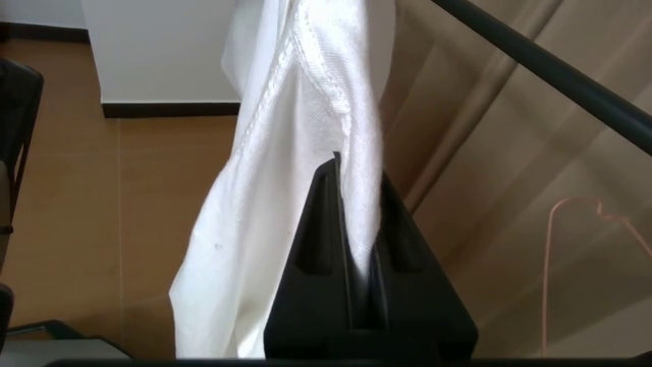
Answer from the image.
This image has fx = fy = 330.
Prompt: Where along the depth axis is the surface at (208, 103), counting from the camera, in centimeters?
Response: Looks like 162.3 cm.

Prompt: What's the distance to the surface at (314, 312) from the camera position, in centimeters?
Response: I'd say 7.5 cm.

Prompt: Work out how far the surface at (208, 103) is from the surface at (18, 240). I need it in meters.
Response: 0.919 m or so.

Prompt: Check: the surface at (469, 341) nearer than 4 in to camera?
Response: yes

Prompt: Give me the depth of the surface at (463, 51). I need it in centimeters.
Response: Around 68.8 cm.

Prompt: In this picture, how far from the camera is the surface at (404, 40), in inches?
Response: About 32.3 in.

